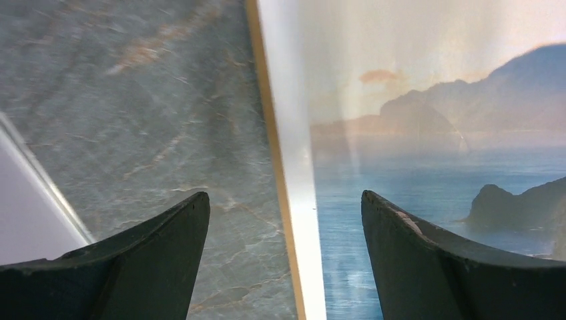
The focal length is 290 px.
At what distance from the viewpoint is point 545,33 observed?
4.79 inches

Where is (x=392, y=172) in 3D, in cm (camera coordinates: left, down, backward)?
(-5.9, 0.6, -16.2)

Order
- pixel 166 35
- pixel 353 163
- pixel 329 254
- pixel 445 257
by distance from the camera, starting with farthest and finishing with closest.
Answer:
pixel 329 254
pixel 353 163
pixel 166 35
pixel 445 257

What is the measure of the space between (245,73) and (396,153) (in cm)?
9.0

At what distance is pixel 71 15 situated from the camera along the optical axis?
5.61 inches

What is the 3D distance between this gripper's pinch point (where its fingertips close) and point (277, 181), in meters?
0.028

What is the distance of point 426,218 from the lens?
0.174m

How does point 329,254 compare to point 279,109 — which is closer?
point 279,109

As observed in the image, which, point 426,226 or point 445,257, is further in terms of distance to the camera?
point 426,226

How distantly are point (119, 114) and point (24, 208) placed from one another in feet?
0.421

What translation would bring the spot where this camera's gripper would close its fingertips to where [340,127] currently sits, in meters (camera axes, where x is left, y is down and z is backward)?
(-0.030, -0.037, -0.004)

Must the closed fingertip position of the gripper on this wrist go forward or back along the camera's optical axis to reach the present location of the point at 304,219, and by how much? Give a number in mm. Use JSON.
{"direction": "forward", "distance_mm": 37}

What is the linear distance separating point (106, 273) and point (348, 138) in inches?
4.86

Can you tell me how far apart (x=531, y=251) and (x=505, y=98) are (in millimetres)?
105

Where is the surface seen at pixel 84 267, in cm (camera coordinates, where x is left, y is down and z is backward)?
(4.1, 2.1, -5.7)

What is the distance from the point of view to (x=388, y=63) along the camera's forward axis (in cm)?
13.5

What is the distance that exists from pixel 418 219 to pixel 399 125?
62mm

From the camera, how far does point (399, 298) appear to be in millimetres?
98

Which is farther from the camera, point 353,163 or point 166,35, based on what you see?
point 353,163

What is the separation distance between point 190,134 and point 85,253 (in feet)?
0.334

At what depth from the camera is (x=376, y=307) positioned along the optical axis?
0.717 ft

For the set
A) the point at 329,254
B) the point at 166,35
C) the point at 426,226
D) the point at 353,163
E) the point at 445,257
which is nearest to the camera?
the point at 445,257

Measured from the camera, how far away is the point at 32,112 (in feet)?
0.566

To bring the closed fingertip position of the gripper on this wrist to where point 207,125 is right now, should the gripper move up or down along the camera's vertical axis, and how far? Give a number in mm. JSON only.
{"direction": "up", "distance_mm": 38}

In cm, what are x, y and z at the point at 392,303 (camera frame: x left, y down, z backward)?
(-3.8, 5.2, -10.5)

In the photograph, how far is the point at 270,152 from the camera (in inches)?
6.55

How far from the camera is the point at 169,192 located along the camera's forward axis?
0.190 m
